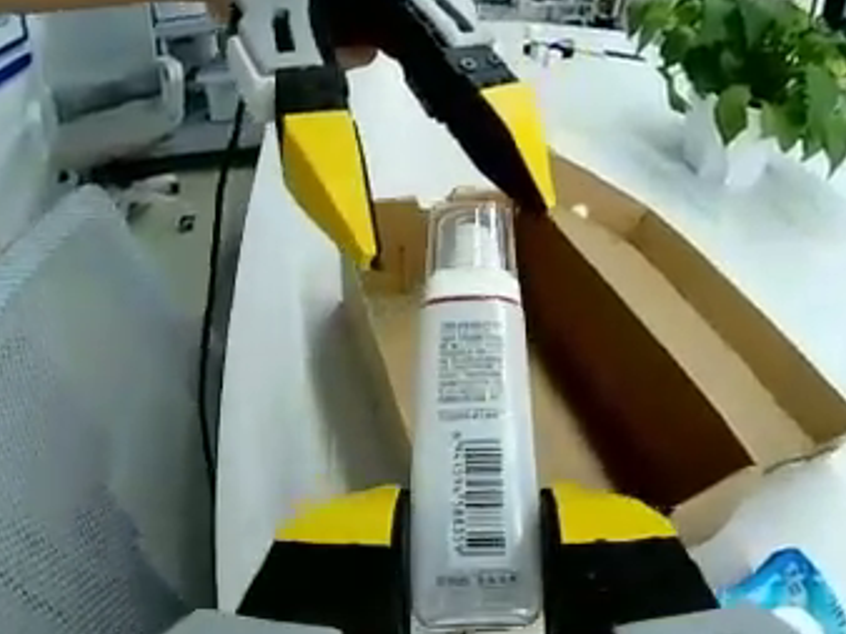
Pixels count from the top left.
Q1. Find the true width of the white pump bottle seen at (474,407).
A1. ~0.027 meters

Q2. Work out whether the potted plant seen at (769,56) or the white pump bottle seen at (474,407) is the more distant one.
A2. The potted plant

